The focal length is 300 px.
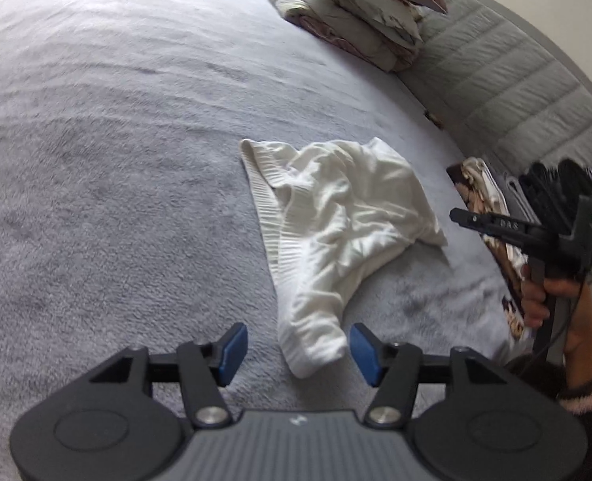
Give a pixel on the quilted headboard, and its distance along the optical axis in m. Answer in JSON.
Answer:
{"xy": [519, 91], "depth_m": 0.721}

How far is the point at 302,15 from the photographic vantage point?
0.77 meters

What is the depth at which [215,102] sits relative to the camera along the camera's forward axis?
11.74 inches

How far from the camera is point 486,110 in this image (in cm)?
81.0

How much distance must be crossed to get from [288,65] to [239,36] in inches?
4.75

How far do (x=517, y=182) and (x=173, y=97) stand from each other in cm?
66.7

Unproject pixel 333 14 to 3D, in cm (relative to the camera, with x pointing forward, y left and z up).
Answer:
(75.0, -11.9, 73.8)

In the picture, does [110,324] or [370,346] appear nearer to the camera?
[370,346]

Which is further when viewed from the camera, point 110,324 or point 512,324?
point 512,324

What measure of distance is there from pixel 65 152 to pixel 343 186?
0.25 metres

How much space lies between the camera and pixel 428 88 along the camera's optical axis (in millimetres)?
968

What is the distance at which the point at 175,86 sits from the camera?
10.90 inches

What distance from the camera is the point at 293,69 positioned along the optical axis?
48.2cm

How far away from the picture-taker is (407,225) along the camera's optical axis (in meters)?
0.34

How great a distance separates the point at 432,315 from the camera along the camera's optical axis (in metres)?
0.29

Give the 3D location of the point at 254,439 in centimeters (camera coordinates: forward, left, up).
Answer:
(4.9, 0.9, -4.0)

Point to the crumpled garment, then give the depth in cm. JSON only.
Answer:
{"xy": [337, 218], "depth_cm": 26.3}

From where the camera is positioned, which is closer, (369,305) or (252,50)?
(369,305)

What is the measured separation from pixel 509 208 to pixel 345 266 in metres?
0.51
